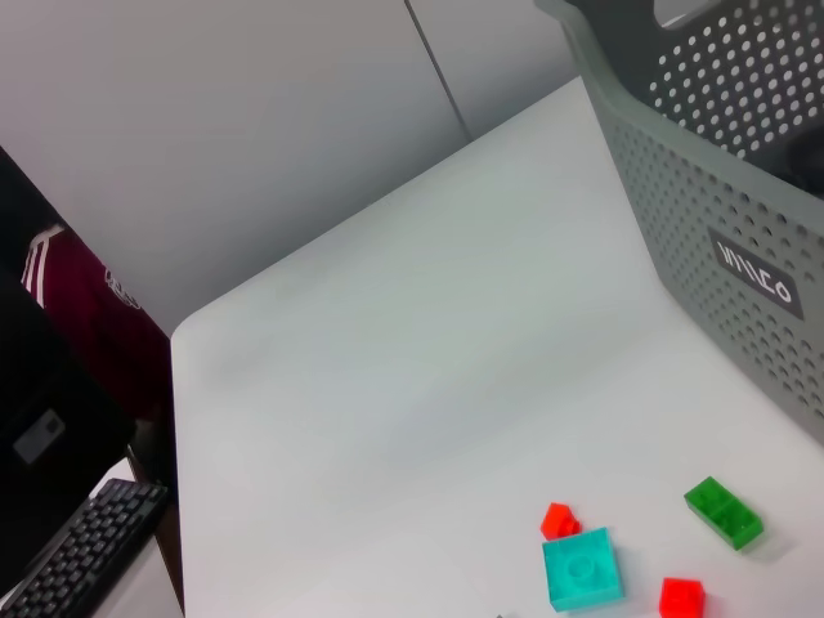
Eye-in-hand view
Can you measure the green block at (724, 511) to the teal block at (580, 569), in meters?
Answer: 0.068 m
